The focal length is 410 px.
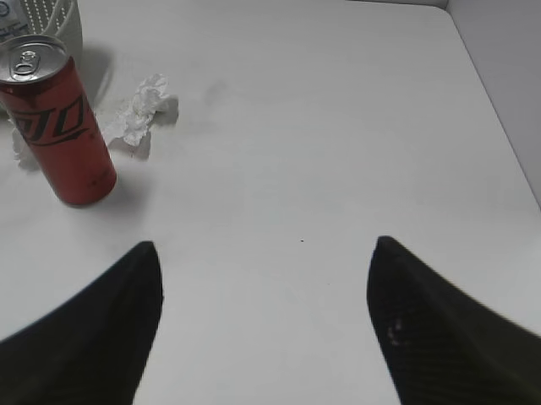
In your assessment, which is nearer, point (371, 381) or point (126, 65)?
point (371, 381)

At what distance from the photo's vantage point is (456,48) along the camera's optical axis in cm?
56.9

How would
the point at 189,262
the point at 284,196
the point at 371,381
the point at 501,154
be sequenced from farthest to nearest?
the point at 501,154, the point at 284,196, the point at 189,262, the point at 371,381

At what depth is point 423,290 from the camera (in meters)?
0.089

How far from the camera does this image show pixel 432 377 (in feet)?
0.272

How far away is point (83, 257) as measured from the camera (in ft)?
1.125

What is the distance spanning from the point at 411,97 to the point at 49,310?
0.430m

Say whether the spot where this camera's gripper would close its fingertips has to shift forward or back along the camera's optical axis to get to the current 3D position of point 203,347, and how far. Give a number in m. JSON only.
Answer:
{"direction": "forward", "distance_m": 0.183}

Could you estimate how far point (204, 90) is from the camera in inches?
19.06

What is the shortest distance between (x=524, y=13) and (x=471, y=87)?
0.317 ft

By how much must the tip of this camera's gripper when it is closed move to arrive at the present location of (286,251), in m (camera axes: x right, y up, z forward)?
(0.014, -0.030, 0.237)

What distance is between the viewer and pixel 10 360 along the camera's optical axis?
6.6 cm

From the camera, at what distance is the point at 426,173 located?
1.393ft

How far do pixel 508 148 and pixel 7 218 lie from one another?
0.499 meters

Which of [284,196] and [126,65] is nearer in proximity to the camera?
[284,196]

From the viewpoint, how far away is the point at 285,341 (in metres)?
0.310

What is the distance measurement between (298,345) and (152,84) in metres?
0.298

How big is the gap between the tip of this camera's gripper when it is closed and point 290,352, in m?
0.208

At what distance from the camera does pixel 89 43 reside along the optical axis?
526 millimetres

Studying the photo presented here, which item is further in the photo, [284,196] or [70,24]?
[70,24]

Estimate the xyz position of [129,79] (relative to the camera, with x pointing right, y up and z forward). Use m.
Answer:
(-0.167, 0.126, 0.488)

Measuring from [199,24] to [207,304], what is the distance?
0.400 metres

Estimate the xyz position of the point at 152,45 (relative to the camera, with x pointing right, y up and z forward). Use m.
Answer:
(-0.153, 0.180, 0.531)

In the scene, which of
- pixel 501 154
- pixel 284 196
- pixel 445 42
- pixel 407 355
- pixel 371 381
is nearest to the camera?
pixel 407 355

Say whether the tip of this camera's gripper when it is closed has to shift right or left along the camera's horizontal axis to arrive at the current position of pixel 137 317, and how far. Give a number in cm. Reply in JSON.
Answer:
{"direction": "left", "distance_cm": 3.1}

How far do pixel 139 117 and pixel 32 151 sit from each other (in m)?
0.126

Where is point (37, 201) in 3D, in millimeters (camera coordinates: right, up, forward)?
(-210, -13, 375)
